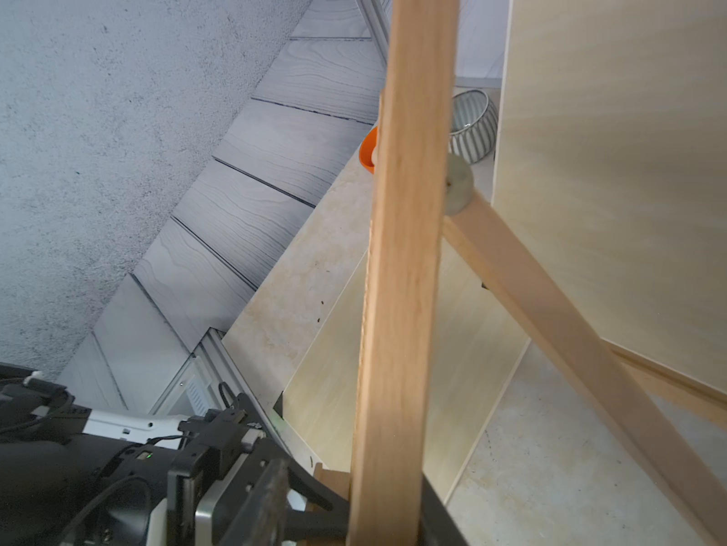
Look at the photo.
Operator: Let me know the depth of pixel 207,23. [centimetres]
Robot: Close to 52.8 cm.
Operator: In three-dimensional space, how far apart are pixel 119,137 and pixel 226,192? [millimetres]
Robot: Close to 192 mm.
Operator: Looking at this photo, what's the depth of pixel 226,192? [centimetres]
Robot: Maybe 63.8 cm.
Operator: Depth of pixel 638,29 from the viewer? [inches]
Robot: It's about 7.0 in away.
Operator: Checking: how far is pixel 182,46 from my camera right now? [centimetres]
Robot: Its depth is about 52.1 cm.
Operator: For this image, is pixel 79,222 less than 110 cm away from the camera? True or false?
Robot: True.
